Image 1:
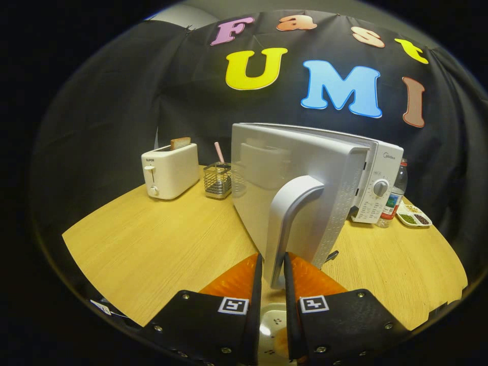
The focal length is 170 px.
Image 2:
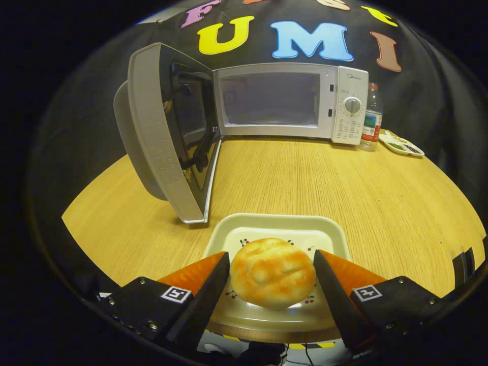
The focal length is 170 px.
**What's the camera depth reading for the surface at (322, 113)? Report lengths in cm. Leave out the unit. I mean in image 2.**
32.6

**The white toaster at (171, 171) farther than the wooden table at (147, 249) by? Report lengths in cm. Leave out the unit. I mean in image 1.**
18.0

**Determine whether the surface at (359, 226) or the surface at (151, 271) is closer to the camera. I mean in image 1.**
surface at (151, 271)

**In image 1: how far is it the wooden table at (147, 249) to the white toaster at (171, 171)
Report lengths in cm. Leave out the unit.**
26.8

